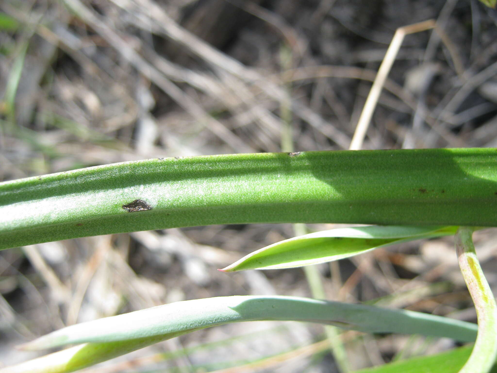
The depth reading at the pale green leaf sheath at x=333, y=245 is 5 centimeters.
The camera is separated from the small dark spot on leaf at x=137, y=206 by 5 centimeters.
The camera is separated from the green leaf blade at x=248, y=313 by 5 centimeters.
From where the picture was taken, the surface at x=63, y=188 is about 5 centimeters away.
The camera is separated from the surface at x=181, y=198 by 5 centimeters.
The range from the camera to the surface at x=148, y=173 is 5 centimeters.
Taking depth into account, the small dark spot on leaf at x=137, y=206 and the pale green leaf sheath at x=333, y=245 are 3 centimeters apart.
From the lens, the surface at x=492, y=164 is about 5 centimeters away.
